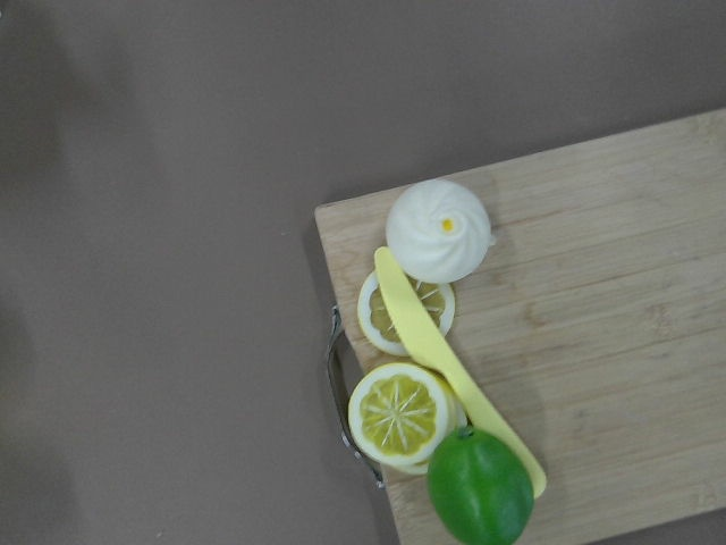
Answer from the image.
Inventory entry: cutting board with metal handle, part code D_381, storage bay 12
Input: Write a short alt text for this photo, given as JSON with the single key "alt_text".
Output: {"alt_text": "A wooden cutting board with a white bun, lemon slices, a yellow knife and a green fruit near its metal-handled end"}
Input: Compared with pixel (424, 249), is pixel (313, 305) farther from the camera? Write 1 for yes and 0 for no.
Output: 1
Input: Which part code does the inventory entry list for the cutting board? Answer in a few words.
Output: Part code D_381
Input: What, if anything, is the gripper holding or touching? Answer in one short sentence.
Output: No gripper is visible, so nothing can be seen being held or touched.
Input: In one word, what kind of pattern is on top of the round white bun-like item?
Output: Swirl
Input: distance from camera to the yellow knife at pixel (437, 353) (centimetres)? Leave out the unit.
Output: 31.2
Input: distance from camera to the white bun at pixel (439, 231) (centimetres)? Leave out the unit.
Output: 28.3
